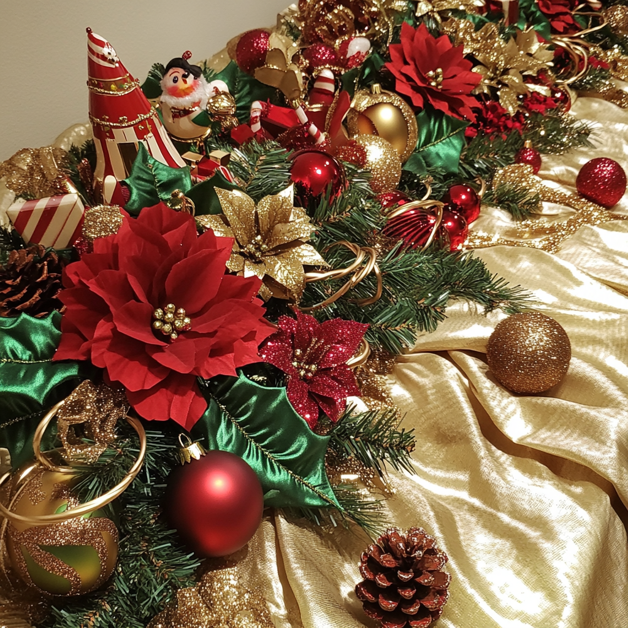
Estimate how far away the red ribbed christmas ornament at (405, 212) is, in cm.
74.8
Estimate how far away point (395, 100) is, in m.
0.854
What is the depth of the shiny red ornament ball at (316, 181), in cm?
65.5
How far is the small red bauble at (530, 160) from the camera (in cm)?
101.8
